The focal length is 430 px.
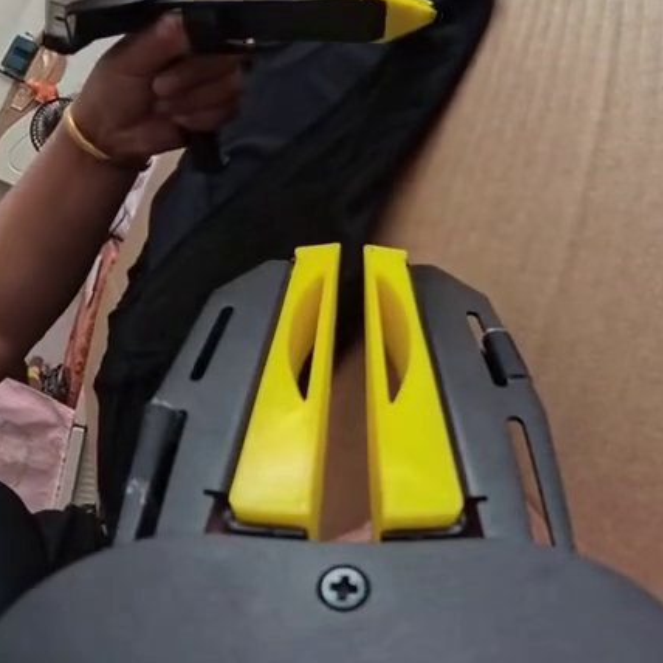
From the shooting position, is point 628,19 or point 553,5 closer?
point 628,19

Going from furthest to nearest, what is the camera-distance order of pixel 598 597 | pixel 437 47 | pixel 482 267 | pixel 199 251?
1. pixel 199 251
2. pixel 437 47
3. pixel 482 267
4. pixel 598 597

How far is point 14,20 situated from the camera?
1.219 m

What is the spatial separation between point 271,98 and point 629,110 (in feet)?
1.385

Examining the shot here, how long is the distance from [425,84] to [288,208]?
0.154 m

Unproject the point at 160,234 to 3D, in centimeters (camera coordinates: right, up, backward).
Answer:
(-27.3, 14.6, -64.7)

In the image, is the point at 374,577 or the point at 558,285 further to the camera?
the point at 558,285

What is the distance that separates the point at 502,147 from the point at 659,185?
90 millimetres

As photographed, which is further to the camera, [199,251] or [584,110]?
[199,251]

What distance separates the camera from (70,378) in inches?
58.59

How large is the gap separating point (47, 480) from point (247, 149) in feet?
5.013

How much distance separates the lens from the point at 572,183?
0.172m

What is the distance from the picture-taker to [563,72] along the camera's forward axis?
18.3 centimetres

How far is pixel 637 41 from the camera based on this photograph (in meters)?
0.148

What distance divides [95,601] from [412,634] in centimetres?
4.0

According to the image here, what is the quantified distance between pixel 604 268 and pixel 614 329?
26 mm

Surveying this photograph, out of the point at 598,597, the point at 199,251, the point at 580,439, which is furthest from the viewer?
the point at 199,251

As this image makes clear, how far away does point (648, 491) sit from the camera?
12.5 cm

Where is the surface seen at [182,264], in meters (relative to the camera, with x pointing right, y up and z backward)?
(-0.188, 0.080, -0.523)

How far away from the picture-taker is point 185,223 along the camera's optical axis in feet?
1.917

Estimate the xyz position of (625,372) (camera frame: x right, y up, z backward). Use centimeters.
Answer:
(10.9, -1.9, -14.2)

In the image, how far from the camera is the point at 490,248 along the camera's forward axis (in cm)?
20.3

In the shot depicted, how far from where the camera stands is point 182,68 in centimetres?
19.5
